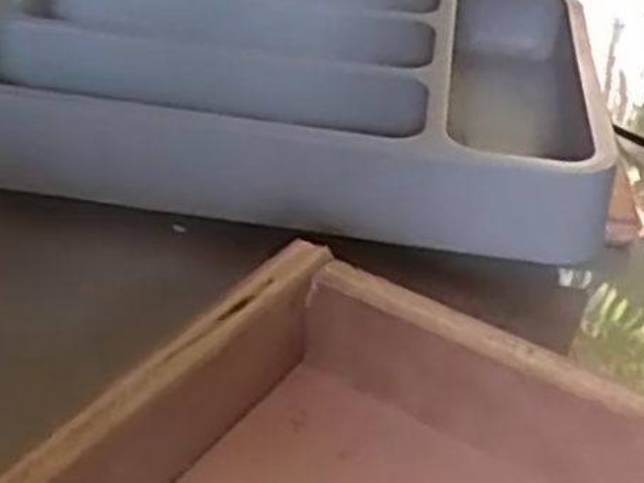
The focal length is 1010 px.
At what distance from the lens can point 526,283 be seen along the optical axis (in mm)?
521

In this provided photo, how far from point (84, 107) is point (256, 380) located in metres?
0.19

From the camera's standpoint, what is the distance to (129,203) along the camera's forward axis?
1.761 feet

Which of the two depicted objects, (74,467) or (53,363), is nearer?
(74,467)

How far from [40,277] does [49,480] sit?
0.901ft

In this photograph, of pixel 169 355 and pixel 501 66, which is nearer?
pixel 169 355

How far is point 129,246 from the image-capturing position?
55.8 cm

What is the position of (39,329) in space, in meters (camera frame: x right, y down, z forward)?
(-0.162, 0.050, 0.598)

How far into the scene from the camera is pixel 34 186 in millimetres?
536

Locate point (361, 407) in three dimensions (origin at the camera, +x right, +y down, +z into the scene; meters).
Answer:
(0.017, 0.068, 0.419)

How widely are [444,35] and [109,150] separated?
23.4 cm

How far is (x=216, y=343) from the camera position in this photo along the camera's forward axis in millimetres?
379

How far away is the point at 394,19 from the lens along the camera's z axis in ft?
2.14

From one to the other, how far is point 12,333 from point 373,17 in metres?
0.29

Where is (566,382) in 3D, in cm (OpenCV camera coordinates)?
(9.1, 5.3, 37.5)

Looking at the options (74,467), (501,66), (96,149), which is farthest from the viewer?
(501,66)

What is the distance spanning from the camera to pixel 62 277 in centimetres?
57.5

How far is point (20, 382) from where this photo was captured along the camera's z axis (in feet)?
2.02

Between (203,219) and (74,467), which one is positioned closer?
(74,467)

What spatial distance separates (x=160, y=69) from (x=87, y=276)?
0.421 feet

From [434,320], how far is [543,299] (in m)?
0.14

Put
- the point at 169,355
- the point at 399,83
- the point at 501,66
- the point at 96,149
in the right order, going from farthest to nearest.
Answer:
the point at 501,66 > the point at 399,83 > the point at 96,149 > the point at 169,355

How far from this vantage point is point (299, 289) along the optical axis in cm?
41.4
